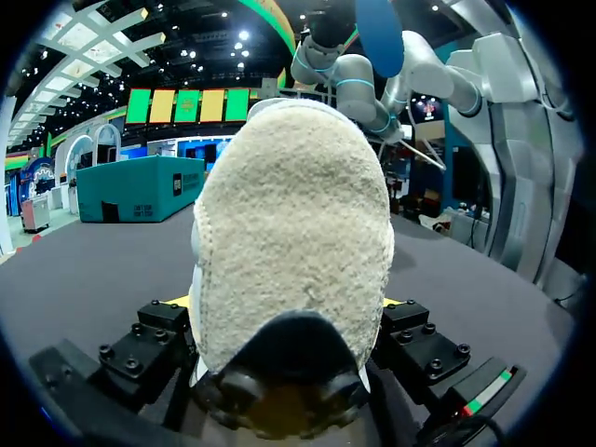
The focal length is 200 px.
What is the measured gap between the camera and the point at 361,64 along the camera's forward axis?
33.7cm

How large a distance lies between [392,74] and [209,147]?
7289mm

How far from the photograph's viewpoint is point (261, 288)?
0.05 metres

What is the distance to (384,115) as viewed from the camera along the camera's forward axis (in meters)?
0.54

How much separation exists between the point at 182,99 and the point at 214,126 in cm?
179.9

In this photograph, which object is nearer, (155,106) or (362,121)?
(362,121)

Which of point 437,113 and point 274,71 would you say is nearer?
point 437,113

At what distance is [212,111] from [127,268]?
25.078 ft

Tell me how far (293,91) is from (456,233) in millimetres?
2208

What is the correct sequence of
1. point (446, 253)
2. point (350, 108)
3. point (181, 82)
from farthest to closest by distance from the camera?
point (181, 82) → point (350, 108) → point (446, 253)

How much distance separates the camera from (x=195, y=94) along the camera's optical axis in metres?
5.59

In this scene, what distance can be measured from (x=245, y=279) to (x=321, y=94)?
2.56 m

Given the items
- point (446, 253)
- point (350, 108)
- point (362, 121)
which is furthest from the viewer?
point (362, 121)

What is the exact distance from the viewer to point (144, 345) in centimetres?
4.7

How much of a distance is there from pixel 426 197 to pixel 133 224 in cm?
496.2

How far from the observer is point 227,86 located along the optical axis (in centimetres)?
574.0

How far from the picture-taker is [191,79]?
519.4 centimetres

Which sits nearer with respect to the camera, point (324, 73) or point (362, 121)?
point (324, 73)

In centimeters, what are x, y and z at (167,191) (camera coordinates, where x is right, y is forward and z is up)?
(-27.2, 37.3, 6.7)

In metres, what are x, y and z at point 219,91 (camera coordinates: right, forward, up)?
(-2.636, 5.848, 4.857)

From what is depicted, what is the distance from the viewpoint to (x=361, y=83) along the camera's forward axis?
14.17 inches

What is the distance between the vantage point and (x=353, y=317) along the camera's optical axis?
5.4cm

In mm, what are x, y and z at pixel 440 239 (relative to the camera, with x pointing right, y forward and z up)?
(310, 316, -37)
